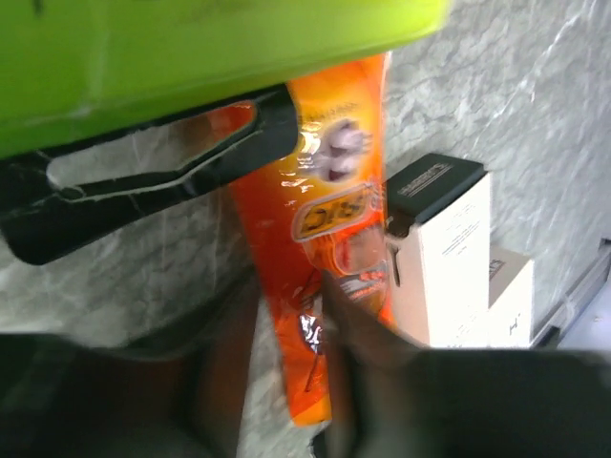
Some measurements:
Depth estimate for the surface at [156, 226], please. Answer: It's 12.2 cm away.
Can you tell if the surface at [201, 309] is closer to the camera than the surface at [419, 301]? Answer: yes
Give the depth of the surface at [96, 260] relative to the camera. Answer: It's about 11.4 cm away.
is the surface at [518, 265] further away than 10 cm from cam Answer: yes
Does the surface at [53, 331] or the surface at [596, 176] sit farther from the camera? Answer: It's the surface at [596, 176].
